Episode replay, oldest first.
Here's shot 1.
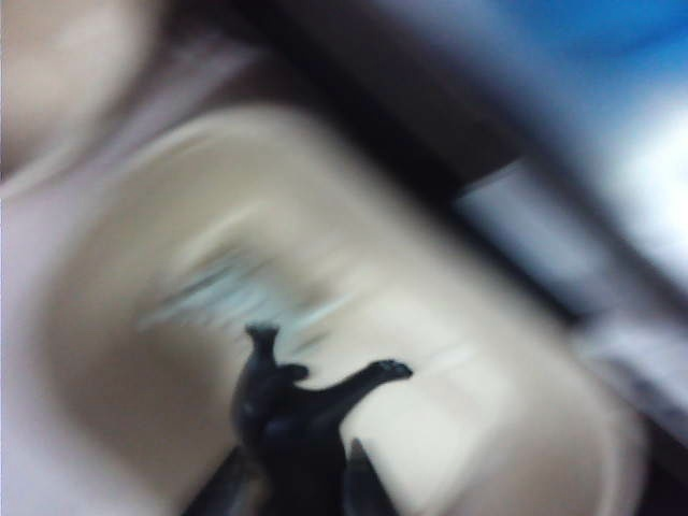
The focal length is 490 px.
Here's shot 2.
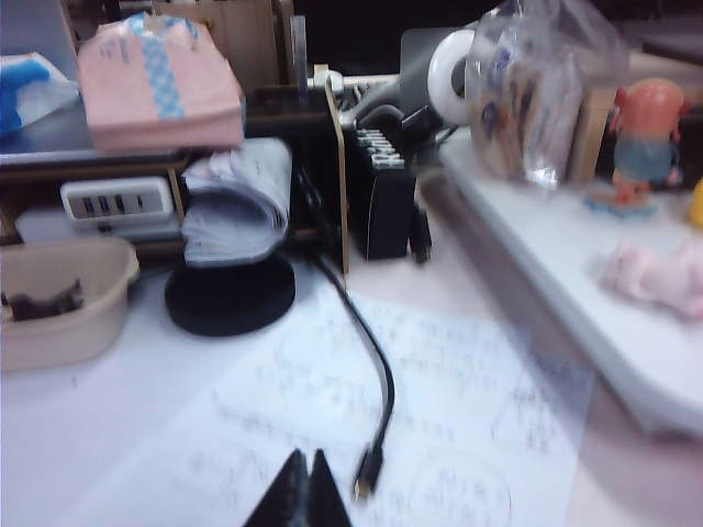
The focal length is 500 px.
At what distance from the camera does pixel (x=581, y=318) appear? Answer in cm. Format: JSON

{"answer_cm": 29.1}

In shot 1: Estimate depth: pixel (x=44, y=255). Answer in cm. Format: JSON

{"answer_cm": 19.0}

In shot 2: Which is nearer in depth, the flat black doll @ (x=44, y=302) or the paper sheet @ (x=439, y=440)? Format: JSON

{"answer": "paper sheet"}

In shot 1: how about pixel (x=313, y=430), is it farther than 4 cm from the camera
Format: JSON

{"answer": true}

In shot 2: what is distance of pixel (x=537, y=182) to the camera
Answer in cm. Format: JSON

{"answer_cm": 44.1}

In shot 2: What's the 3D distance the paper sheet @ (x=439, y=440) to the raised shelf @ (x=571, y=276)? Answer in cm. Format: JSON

{"answer_cm": 13.5}

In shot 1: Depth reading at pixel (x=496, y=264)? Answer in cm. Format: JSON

{"answer_cm": 16.6}

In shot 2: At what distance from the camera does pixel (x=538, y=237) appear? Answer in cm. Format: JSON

{"answer_cm": 37.1}

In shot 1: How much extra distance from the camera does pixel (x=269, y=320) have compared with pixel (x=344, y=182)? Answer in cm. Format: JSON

{"answer_cm": 2.8}

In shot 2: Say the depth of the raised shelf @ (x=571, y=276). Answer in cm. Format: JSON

{"answer_cm": 32.2}

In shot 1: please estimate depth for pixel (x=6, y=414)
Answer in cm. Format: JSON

{"answer_cm": 18.4}

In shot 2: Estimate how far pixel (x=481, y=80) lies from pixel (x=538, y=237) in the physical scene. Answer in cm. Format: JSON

{"answer_cm": 16.4}

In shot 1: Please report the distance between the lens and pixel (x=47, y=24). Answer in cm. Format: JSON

{"answer_cm": 19.4}

